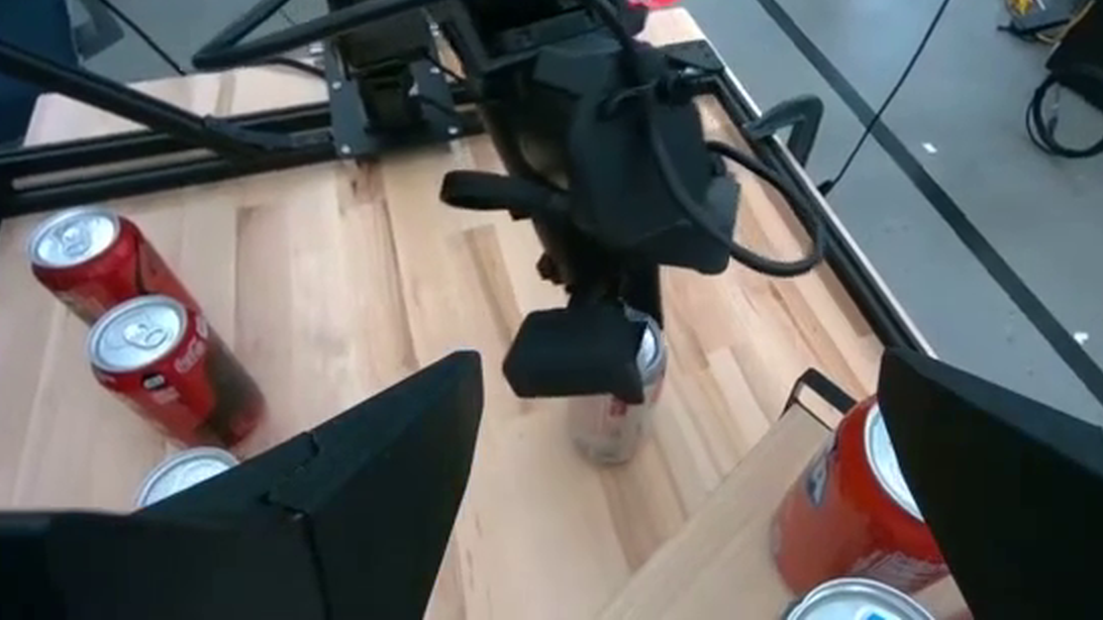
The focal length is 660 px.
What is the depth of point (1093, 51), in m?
2.174
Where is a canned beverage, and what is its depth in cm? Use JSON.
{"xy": [168, 366], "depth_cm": 39.4}
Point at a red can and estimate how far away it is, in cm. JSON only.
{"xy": [849, 530], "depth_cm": 24.0}
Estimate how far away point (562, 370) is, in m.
0.315
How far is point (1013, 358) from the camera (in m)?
1.630
